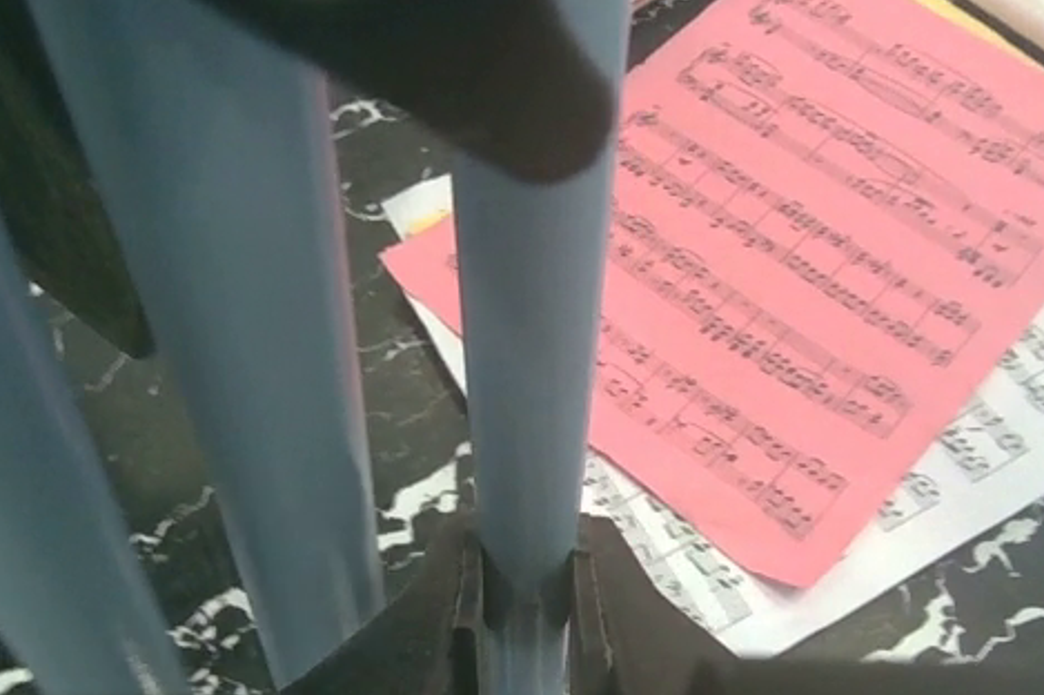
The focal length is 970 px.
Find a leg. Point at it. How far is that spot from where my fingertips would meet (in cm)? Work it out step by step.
Where the fingertips would meet: pixel (537, 530), depth: about 14.9 cm
Leg: pixel (197, 105), depth: about 7.6 cm
Forward = object depth - fingertip depth = 7.6 - 14.9 = -7.3 cm
Right of the fingertips: about -2.6 cm
Down from the fingertips: about -4.3 cm
Distance = sqrt(forward^2 + right^2 + down^2) = sqrt((-7.3)^2 + (-2.6)^2 + (-4.3)^2) = 8.9 cm
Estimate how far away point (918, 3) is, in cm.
47.8
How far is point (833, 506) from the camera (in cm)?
34.6
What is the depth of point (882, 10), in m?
0.48
